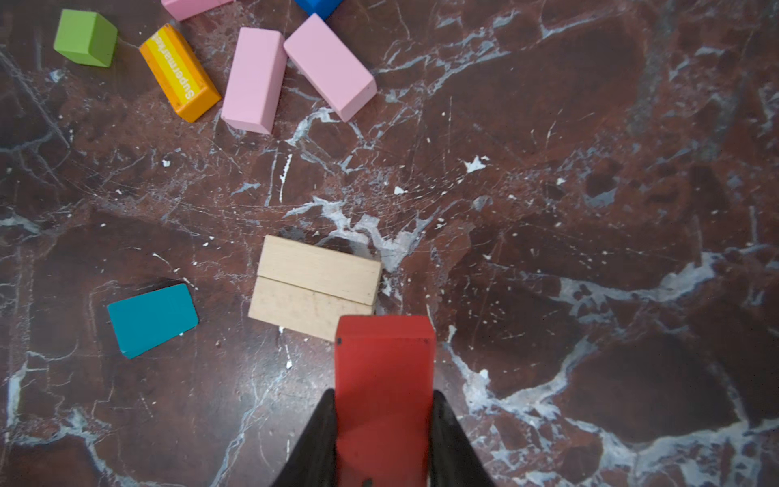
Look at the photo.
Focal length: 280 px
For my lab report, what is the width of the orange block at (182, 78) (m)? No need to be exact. The orange block at (182, 78): about 0.03 m.
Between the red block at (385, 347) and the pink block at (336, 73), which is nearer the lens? The red block is closer to the camera.
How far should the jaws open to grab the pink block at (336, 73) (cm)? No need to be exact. My estimate is 3 cm.
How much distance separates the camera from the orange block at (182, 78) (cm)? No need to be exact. Its depth is about 19 cm.
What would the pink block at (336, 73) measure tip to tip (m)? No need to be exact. Probably 0.06 m.
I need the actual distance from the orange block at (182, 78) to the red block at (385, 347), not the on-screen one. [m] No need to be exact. About 0.22 m.
